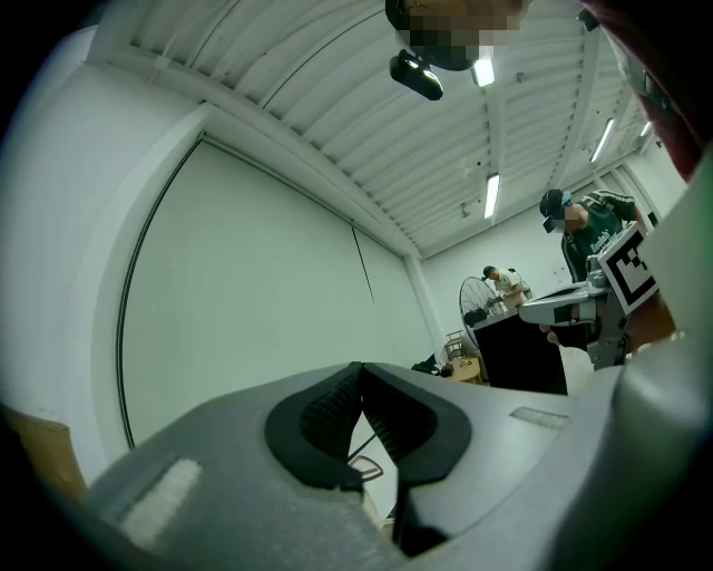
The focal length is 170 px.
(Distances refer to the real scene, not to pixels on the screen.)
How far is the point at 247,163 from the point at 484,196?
3477 millimetres

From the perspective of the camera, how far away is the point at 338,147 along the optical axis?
1375 mm

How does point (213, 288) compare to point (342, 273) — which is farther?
point (342, 273)

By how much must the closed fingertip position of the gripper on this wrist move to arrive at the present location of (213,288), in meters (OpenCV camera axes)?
(-0.621, -0.034, 0.476)

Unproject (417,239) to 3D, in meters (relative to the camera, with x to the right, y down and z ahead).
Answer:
(1.266, -0.948, 3.408)

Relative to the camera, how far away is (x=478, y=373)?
4.752 ft

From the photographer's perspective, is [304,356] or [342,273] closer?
[304,356]

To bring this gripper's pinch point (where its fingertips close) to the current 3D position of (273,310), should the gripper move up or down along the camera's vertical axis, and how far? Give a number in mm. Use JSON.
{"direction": "down", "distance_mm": 82}

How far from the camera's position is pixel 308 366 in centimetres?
81.6

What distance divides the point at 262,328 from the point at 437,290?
12.273 ft

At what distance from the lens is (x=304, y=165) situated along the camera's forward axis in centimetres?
123.1

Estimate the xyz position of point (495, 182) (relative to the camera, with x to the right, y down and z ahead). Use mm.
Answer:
(1815, -1341, 1651)

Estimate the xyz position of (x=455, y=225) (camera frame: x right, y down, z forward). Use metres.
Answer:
(2.075, -1.235, 3.195)

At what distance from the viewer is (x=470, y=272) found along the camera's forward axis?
335.1 cm

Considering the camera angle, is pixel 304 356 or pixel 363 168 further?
pixel 363 168

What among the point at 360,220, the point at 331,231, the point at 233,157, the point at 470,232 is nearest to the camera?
the point at 233,157

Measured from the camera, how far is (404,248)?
3.057 m

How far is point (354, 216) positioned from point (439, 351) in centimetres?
259.2

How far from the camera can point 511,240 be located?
2.921 m

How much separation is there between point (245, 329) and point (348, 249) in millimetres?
1238

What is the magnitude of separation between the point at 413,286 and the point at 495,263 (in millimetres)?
2004

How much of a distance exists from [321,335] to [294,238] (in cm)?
68.3

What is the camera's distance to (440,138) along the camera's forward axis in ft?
4.594

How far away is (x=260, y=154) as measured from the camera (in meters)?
0.991

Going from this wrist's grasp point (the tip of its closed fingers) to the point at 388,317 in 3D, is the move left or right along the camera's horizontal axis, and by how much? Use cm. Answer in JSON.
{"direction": "right", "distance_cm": 32.2}

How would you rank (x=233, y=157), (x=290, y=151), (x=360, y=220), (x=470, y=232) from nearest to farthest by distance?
(x=233, y=157), (x=290, y=151), (x=360, y=220), (x=470, y=232)

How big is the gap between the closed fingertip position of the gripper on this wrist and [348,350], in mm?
1074
